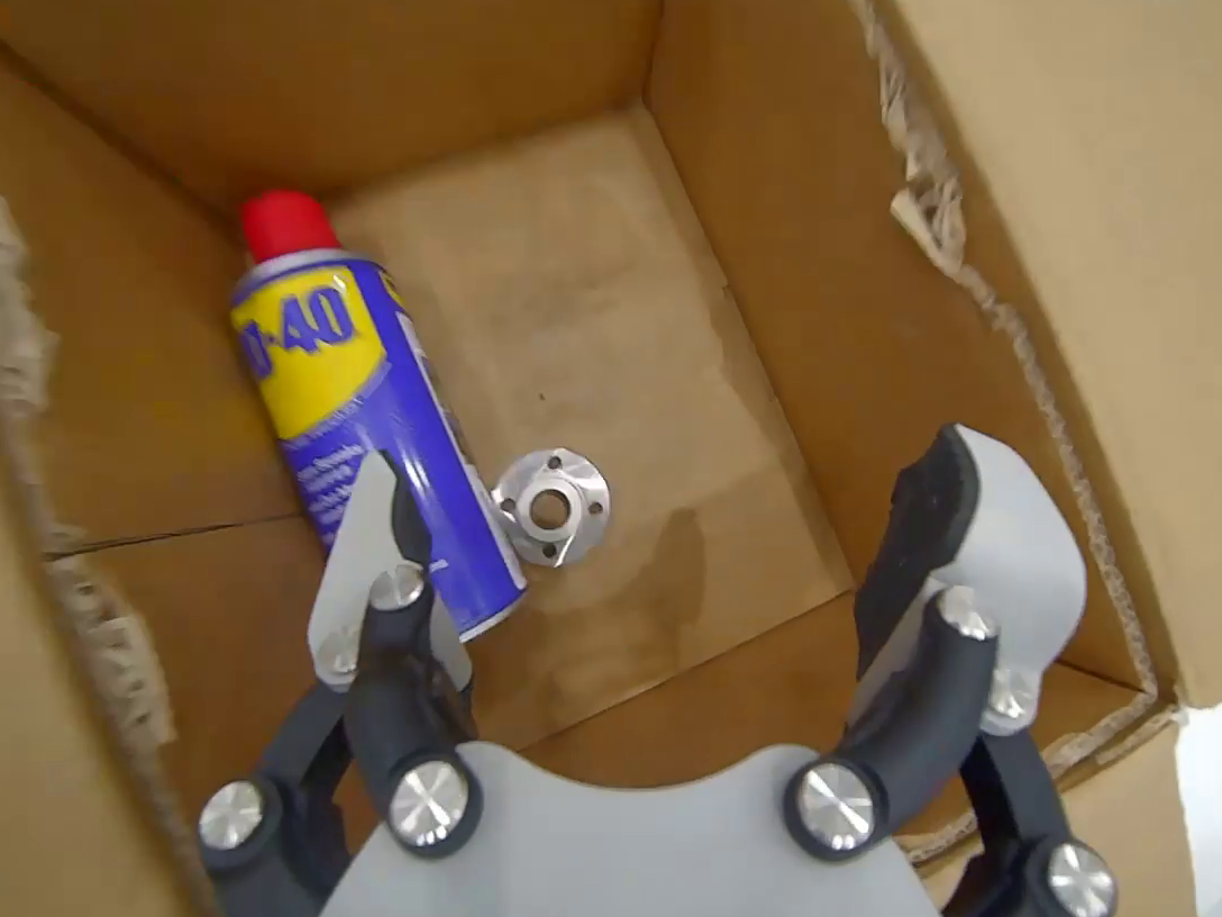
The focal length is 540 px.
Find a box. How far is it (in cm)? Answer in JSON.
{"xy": [627, 123], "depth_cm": 28.8}
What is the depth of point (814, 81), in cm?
17.7
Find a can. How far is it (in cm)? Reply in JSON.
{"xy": [338, 362], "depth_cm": 19.7}
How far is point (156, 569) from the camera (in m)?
0.13
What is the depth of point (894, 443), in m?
0.21
